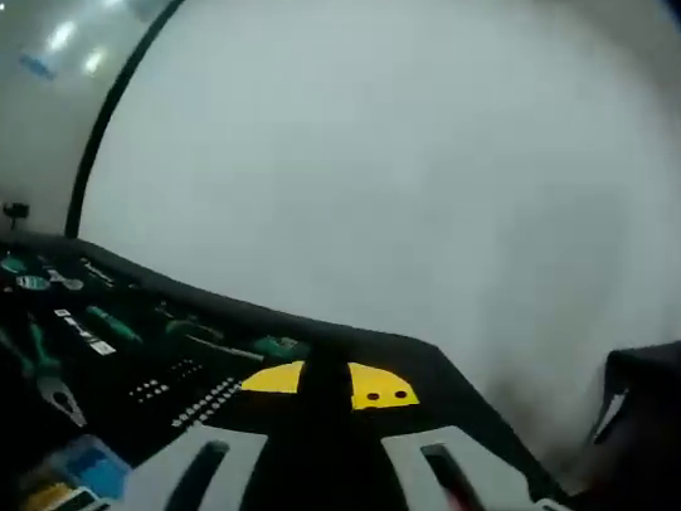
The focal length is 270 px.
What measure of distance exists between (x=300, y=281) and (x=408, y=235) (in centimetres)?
24.3

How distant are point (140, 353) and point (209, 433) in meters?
0.17

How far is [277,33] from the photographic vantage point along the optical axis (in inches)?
23.02

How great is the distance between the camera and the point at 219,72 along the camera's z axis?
59.4 centimetres

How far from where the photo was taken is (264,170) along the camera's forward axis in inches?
22.28

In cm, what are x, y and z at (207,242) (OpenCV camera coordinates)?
(-31.5, -2.9, 57.5)

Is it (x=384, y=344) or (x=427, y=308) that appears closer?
(x=384, y=344)

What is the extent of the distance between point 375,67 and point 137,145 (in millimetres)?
755

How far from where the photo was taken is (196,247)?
22.74 inches

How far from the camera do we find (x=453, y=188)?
526 mm

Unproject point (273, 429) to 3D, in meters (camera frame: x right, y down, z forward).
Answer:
(-0.018, 0.049, 0.061)

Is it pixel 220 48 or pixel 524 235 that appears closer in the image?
pixel 524 235

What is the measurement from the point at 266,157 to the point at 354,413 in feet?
1.94

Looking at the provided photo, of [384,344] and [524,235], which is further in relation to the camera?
[524,235]

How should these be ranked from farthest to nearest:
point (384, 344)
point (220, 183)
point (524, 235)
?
1. point (220, 183)
2. point (524, 235)
3. point (384, 344)

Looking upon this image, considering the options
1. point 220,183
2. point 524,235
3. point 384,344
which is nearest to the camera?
point 384,344

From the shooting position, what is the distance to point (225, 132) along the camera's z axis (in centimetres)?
58.0

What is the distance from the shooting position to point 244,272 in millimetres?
564

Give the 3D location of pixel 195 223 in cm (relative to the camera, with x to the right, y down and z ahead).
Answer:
(-35.3, -7.6, 57.9)

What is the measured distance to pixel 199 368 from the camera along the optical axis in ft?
0.57

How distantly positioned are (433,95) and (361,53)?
0.740 feet

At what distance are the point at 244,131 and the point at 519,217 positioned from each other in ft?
2.25

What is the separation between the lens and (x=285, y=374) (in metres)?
0.09
